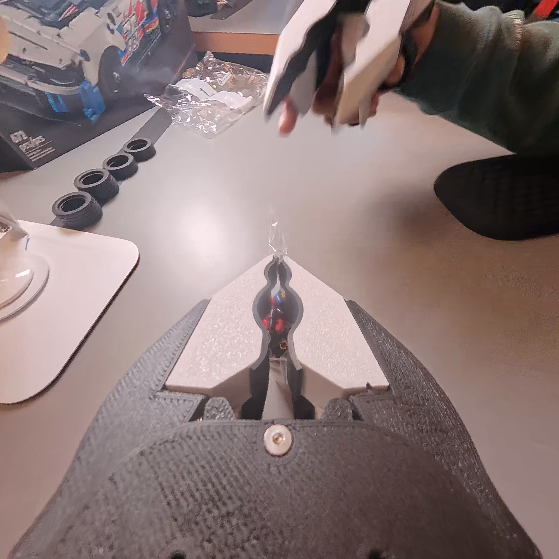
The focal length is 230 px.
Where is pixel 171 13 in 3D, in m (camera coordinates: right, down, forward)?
(-0.190, -0.468, 0.412)

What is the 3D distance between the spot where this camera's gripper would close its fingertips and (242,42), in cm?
60.3

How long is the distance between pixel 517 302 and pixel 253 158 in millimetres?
362

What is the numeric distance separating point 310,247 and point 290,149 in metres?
0.20

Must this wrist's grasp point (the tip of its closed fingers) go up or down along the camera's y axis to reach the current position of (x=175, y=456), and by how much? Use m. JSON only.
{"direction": "down", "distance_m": 0.050}

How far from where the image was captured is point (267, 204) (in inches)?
11.89

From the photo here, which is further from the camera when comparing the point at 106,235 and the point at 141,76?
the point at 141,76

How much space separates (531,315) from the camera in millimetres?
213

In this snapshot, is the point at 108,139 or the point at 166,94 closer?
the point at 108,139

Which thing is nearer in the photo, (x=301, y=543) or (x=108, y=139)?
(x=301, y=543)

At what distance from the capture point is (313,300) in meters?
0.10

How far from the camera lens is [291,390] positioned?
0.606ft

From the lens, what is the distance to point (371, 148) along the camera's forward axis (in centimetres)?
36.6

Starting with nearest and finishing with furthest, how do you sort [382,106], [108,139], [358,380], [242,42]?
[358,380]
[108,139]
[382,106]
[242,42]

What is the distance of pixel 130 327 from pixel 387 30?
292 millimetres

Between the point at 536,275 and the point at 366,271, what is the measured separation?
169 millimetres

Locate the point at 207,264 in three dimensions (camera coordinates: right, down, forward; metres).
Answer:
(-0.077, -0.016, 0.252)

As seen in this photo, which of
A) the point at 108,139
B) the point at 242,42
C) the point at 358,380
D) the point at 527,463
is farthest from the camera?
the point at 242,42

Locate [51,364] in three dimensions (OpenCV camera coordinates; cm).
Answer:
(-19.0, 7.0, 19.5)

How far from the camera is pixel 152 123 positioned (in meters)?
0.42

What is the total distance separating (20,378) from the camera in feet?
0.62

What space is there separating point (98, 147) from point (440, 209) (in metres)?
0.52

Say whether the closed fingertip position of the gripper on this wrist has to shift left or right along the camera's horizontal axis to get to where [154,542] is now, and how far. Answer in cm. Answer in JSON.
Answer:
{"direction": "left", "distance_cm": 2.0}

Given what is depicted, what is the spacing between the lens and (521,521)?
0.469 feet

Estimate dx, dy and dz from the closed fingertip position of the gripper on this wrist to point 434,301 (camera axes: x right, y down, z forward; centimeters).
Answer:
(14.8, 3.5, 7.1)

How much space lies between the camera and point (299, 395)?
0.592 feet

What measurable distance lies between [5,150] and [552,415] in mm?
661
